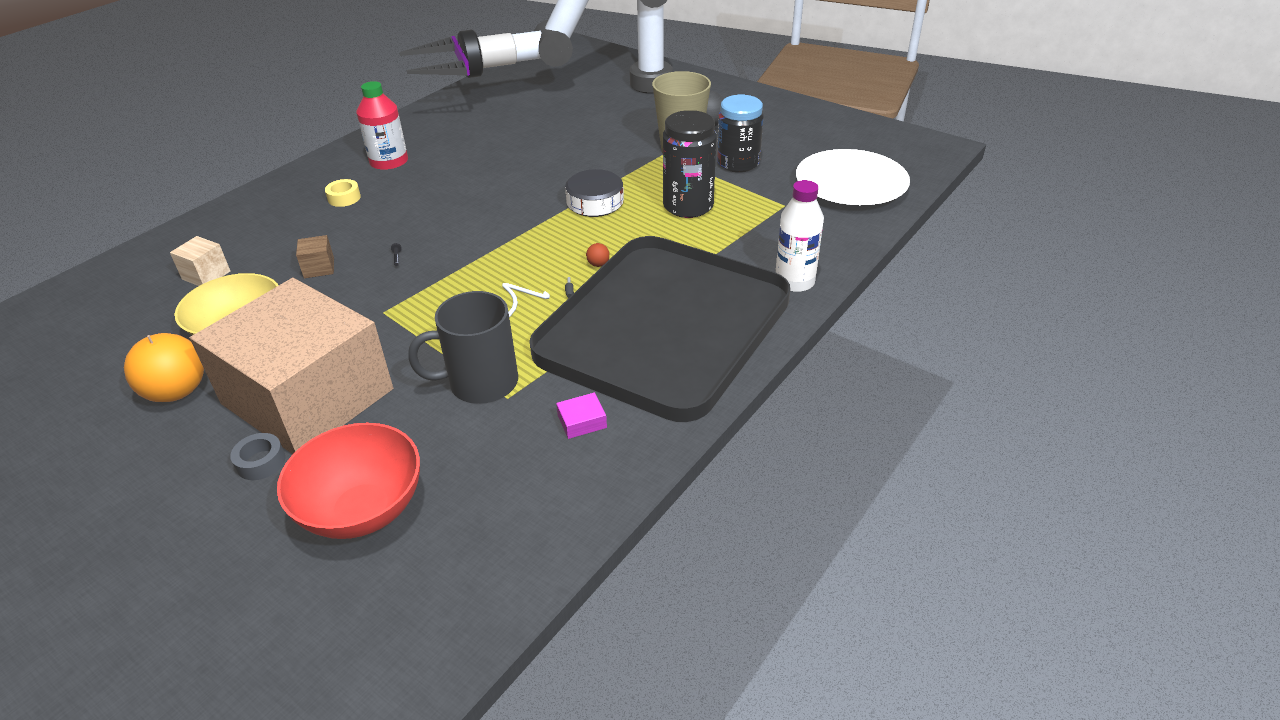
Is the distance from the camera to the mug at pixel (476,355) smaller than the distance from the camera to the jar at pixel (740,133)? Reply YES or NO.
YES
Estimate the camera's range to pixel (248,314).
about 94 centimeters
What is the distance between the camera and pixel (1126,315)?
about 250 centimeters
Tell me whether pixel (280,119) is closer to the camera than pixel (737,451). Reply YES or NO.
NO
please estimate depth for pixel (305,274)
about 116 centimeters
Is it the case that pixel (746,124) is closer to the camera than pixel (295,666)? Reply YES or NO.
NO
